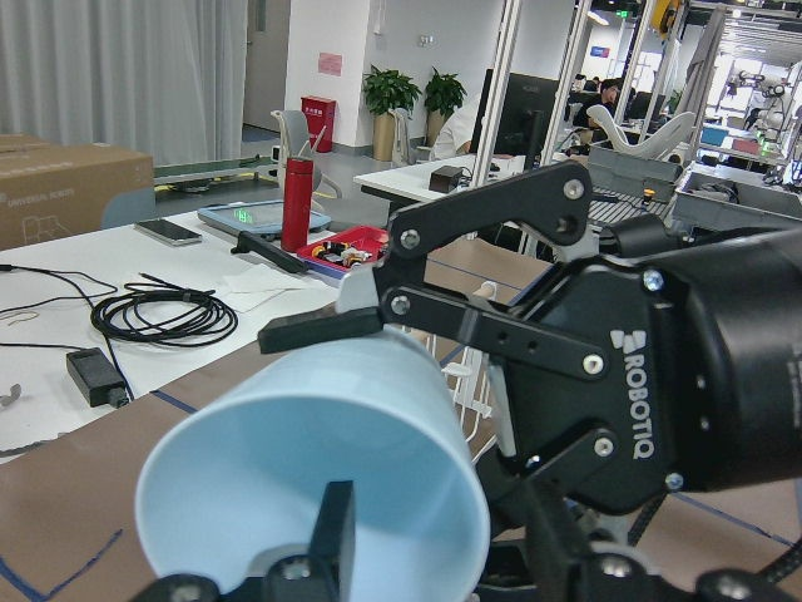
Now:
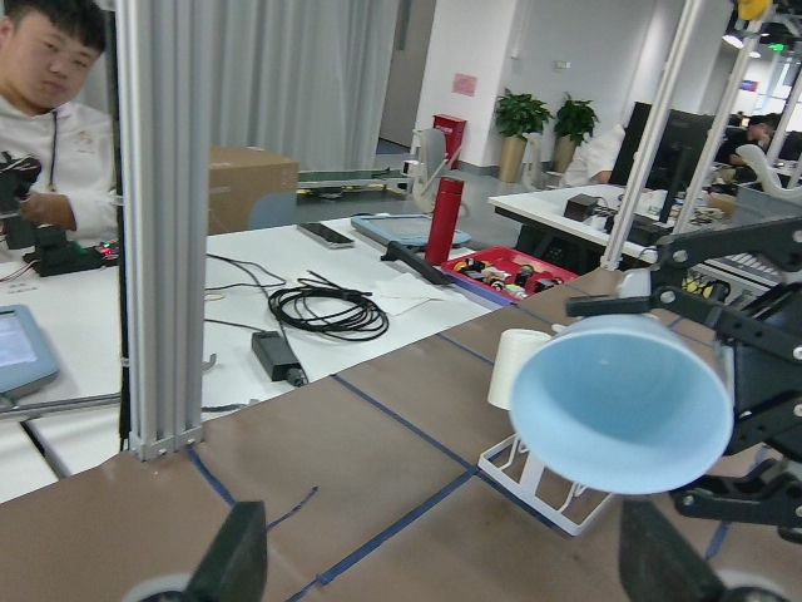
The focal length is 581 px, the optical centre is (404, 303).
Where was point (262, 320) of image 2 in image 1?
[84, 336]
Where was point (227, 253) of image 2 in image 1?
[46, 264]
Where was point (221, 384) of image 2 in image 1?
[26, 419]
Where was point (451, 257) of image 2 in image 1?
[309, 242]
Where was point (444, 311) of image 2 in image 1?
[300, 301]
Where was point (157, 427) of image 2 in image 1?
out of view
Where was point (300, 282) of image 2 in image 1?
[128, 288]
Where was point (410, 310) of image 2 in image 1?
[262, 304]
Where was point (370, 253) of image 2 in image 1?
[220, 247]
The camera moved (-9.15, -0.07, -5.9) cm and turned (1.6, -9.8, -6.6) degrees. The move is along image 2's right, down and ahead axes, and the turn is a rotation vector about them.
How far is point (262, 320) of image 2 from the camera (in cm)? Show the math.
Same point in image 1: (84, 336)
Lens distortion: small
Corrected for the turn = (84, 336) rotated by (-1.6, 9.8, 6.6) degrees = (201, 320)
Disparity in x = 201 - 262 = -61 px
Pixels from centre = 201 - 404 = -203 px
Depth = (focal length × move right - pixels from centre × move ahead) / disparity = (581 × (-9.15) - (-203) × (-5.9)) / (-61) = (-5316.15 - 1197.7) / (-61) = -6513.85 / (-61) = 106.8 cm
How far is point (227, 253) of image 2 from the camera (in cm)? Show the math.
Same point in image 1: (46, 264)
Lens distortion: small
Corrected for the turn = (46, 264) rotated by (-1.6, 9.8, 6.6) degrees = (177, 251)
Disparity in x = 177 - 227 = -50 px
Pixels from centre = 177 - 404 = -227 px
Depth = (focal length × move right - pixels from centre × move ahead) / disparity = (581 × (-9.15) - (-227) × (-5.9)) / (-50) = (-5316.15 - 1339.3) / (-50) = -6655.45 / (-50) = 133.1 cm
